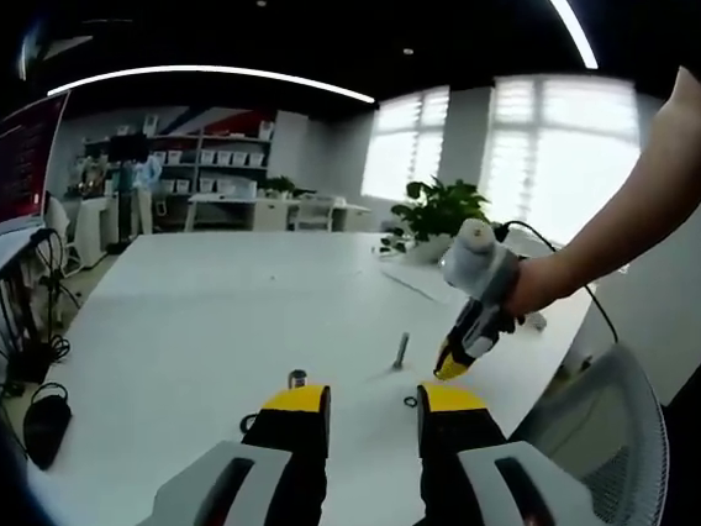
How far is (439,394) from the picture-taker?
0.095 metres

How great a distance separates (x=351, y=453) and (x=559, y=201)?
261.5 cm

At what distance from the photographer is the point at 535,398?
289 millimetres

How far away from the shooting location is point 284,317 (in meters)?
0.466

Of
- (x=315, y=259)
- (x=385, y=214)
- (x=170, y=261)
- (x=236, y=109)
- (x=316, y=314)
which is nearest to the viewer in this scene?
(x=316, y=314)

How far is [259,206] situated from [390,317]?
2746 mm

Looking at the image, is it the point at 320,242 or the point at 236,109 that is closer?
the point at 320,242

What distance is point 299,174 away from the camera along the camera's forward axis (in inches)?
217.37

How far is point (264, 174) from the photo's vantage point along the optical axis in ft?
16.692

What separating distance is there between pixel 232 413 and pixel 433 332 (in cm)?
38.6

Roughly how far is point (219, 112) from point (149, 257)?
525.4 centimetres

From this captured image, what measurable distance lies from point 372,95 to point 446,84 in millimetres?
1775

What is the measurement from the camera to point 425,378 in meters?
0.343

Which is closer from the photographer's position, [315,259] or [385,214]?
[315,259]

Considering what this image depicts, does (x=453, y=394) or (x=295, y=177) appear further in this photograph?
(x=295, y=177)

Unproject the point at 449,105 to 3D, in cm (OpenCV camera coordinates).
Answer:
(125.3, -207.5, 279.3)

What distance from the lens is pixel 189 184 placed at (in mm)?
4272

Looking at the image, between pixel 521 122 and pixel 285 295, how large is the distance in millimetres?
2907

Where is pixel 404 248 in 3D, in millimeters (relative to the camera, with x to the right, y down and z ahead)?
(197, -53, 947)

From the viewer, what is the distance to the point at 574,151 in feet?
5.221

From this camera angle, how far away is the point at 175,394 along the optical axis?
0.772 ft

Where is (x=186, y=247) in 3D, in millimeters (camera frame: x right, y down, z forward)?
(-580, -58, 795)

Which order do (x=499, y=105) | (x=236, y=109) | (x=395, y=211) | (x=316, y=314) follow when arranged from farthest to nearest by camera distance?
(x=236, y=109)
(x=499, y=105)
(x=395, y=211)
(x=316, y=314)
